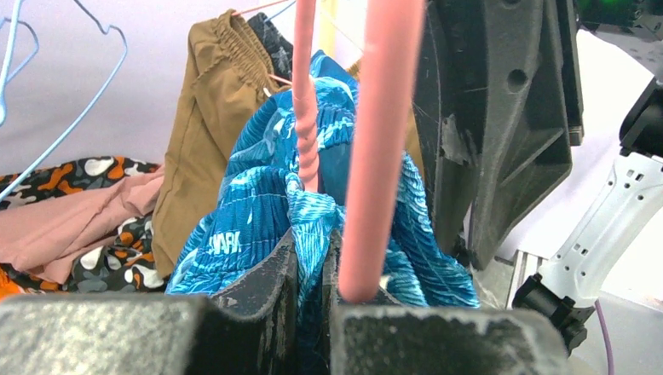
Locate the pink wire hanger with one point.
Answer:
(381, 140)

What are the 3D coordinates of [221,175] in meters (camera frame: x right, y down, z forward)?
(-0.189, -0.020, 0.637)

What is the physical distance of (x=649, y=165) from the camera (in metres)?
0.40

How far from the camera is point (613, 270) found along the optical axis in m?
0.71

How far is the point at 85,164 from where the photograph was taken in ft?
2.12

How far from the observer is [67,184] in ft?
2.06

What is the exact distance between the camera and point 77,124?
0.62 meters

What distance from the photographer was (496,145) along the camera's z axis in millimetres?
153

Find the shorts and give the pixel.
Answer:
(313, 199)

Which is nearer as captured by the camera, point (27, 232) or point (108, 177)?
point (27, 232)

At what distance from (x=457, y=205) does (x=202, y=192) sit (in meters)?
0.51

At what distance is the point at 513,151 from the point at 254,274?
131 millimetres

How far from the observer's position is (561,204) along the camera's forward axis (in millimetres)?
725

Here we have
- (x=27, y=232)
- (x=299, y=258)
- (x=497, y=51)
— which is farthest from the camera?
(x=27, y=232)

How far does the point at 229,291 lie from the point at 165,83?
758 mm

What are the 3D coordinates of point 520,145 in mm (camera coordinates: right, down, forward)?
(88, -20, 170)

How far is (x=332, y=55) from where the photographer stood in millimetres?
580

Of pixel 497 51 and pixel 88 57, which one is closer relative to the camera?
pixel 497 51

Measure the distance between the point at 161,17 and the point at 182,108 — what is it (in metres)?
0.21
